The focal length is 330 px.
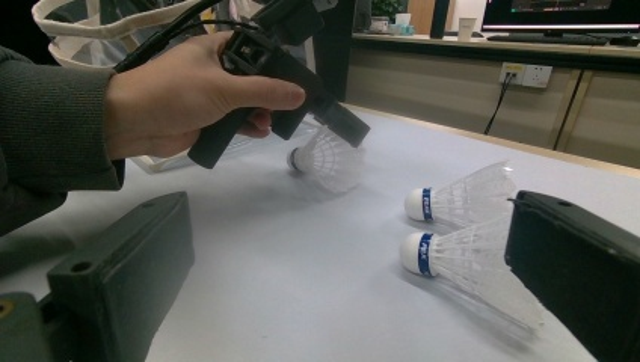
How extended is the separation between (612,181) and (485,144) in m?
0.135

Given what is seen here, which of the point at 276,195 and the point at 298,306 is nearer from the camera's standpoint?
the point at 298,306

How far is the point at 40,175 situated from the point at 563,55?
58.20 inches

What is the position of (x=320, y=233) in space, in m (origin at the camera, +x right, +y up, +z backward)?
(0.001, -0.040, -0.248)

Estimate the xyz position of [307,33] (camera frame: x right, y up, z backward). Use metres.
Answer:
(-0.010, 0.115, -0.256)

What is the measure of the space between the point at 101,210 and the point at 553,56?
1.445 meters

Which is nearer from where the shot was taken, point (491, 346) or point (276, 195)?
point (491, 346)

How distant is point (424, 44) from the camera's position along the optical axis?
1.454 m

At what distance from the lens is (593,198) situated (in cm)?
30.2

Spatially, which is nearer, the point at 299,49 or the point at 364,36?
the point at 299,49

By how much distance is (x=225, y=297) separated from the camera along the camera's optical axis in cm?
18.9

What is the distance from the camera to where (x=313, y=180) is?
1.079 feet

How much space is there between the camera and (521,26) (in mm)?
1382

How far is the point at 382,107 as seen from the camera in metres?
1.712

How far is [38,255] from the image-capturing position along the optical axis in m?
0.221

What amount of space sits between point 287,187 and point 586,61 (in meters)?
1.314

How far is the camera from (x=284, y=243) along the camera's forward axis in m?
0.236

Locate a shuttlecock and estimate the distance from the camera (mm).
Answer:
(325, 160), 321 mm
